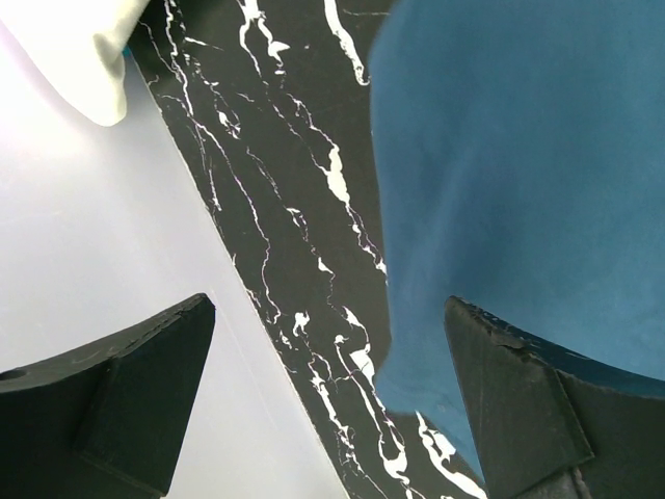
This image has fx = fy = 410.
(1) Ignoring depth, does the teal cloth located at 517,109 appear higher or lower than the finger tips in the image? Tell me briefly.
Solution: In the image, the teal cloth located at 517,109 appears higher than the finger tips.
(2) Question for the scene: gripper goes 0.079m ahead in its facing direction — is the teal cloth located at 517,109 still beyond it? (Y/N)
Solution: N.
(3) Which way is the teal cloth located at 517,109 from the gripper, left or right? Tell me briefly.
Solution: Right, that's it.
